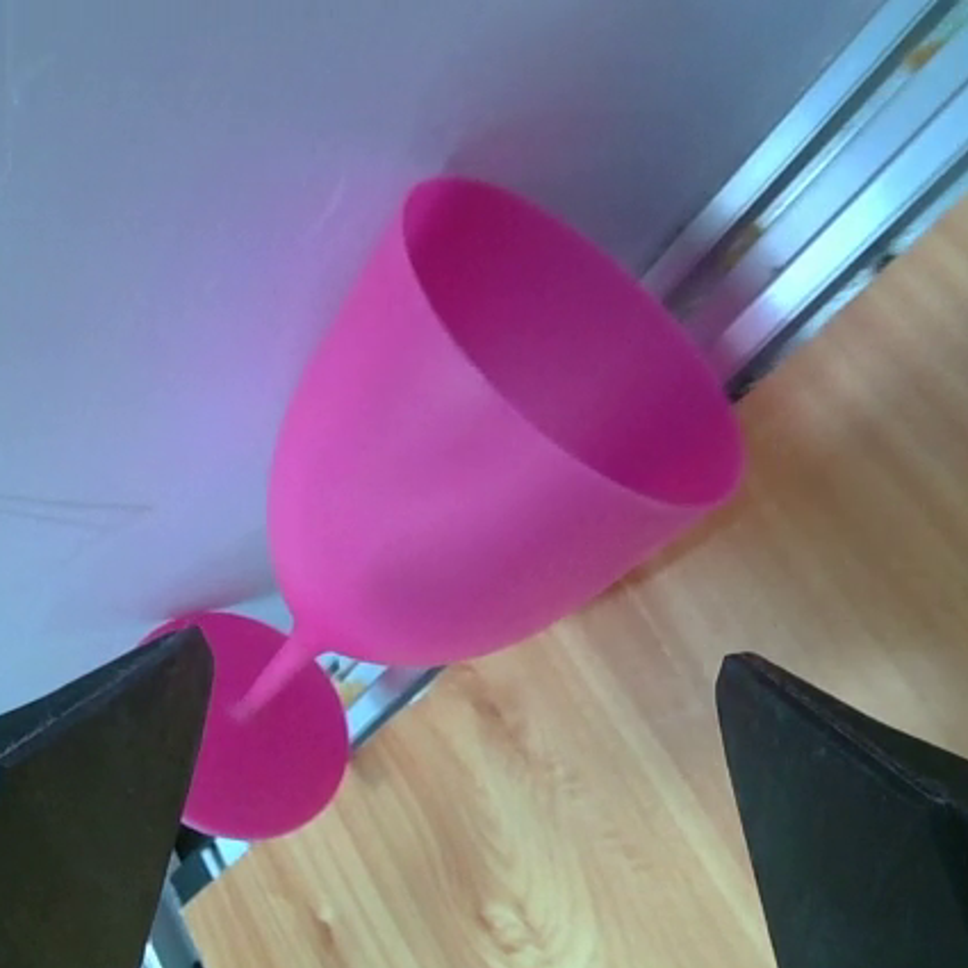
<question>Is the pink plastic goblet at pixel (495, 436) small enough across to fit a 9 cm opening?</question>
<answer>Yep.</answer>
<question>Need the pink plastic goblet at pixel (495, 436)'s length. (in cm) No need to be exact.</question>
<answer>Measured end to end, the pink plastic goblet at pixel (495, 436) is approximately 10 cm.</answer>
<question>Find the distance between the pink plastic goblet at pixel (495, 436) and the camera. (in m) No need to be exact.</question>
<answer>The pink plastic goblet at pixel (495, 436) lies at roughly 0.14 m from the camera.</answer>
